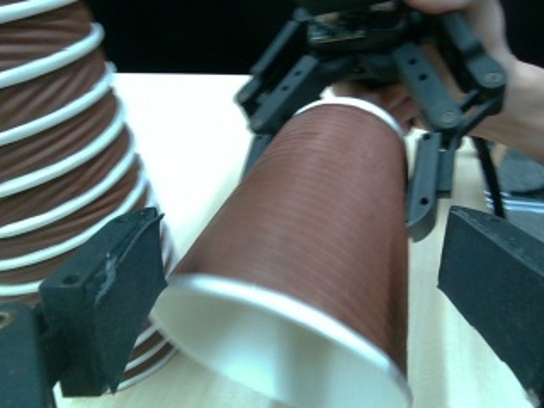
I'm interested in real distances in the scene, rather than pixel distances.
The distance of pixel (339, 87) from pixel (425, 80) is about 5.8cm.
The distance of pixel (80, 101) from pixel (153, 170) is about 24.1cm.
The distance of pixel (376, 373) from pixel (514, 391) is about 12.7cm.
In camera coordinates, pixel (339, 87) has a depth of 20.3cm.
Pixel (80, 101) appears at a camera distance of 12.2cm.
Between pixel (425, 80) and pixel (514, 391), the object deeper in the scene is pixel (514, 391).
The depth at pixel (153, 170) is 35.7cm.
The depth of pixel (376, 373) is 10.1cm.
